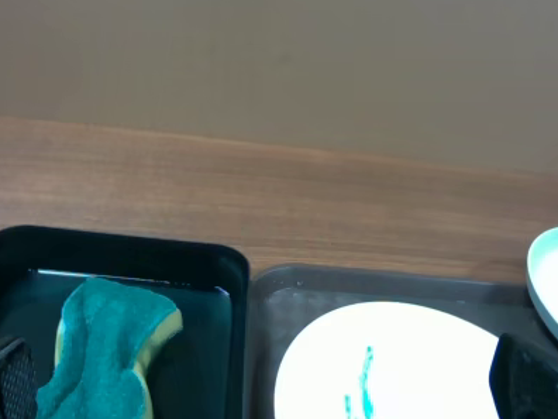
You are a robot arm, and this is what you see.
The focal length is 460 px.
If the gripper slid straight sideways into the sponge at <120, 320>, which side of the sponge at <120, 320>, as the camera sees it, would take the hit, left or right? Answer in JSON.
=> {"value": "right"}
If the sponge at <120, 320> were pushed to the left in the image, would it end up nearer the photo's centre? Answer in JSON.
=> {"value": "no"}
